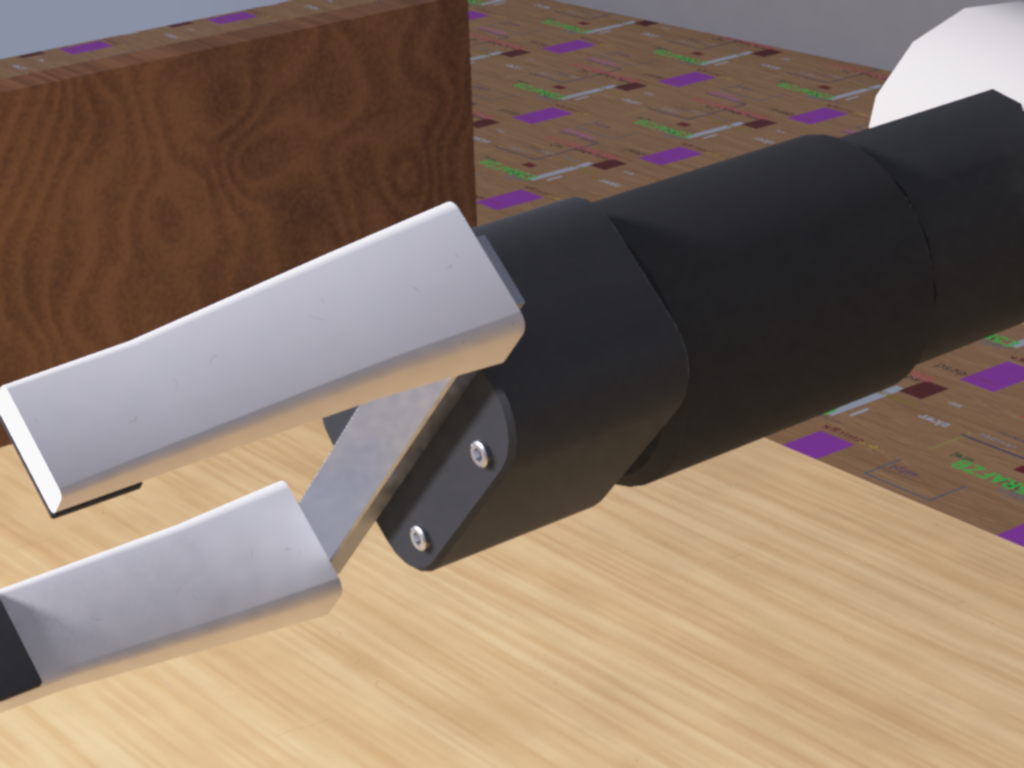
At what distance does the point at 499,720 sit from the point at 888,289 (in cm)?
39.4

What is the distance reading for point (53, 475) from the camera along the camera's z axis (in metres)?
0.382

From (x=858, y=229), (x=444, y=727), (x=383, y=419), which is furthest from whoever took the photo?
(x=444, y=727)

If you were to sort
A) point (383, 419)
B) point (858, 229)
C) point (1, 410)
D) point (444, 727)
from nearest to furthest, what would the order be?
point (1, 410) → point (383, 419) → point (858, 229) → point (444, 727)

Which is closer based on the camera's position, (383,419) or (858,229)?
(383,419)

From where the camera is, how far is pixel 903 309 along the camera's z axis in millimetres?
501

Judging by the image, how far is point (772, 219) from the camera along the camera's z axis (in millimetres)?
488

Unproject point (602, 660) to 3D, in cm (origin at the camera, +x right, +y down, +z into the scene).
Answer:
(3.2, 9.9, 89.7)

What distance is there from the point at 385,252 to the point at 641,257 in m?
0.073

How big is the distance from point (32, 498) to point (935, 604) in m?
0.378

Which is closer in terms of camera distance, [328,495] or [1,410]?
[1,410]

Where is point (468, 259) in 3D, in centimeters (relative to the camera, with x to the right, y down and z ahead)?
(-0.7, -2.1, 41.8)

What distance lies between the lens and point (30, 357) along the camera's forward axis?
109.2 cm

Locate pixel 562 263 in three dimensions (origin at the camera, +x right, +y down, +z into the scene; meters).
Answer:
(0.009, -0.022, 0.459)

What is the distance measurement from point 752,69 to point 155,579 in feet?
13.188

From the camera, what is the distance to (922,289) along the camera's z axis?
1.650 ft

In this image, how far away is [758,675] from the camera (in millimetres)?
882

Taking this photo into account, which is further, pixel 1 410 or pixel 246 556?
pixel 246 556

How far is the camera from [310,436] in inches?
43.14

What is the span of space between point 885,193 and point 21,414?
19.6 cm

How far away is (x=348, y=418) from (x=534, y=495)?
0.141 ft

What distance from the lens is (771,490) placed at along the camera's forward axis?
1027 mm

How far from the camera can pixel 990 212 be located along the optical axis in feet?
1.694
